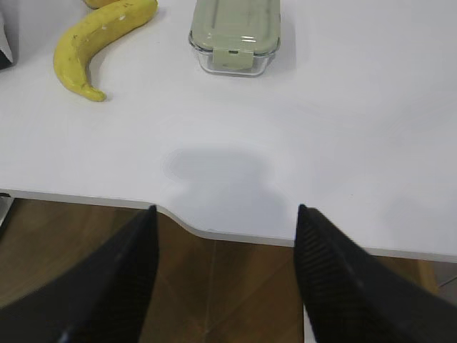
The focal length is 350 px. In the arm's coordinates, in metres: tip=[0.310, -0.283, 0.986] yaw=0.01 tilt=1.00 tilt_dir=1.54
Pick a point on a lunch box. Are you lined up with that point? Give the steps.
Lunch box: at (235, 32)
Going straight down, the gripper lands at: (208, 317)
Gap right in the picture ≈ 0.025 m
Gap up in the picture ≈ 0.291 m
Picture right, in the arm's axes = (cos(yaw), sin(yaw)) = (cos(0.01), sin(0.01)) = (1.000, 0.010)
Picture up, in the arm's axes = (-sin(yaw), cos(yaw)) = (-0.010, 1.000)
Move = gap right × picture right + gap up × picture up = 0.025 × (1.000, 0.010) + 0.291 × (-0.010, 1.000) = (0.022, 0.291) m
Target = tip + move = (0.310, -0.283) + (0.022, 0.291) = (0.332, 0.008) m
Length of the move = √(0.022² + 0.291²) = 0.292 m
Lined up (within 0.02 m)? 0.292 ≥ 0.02, so no
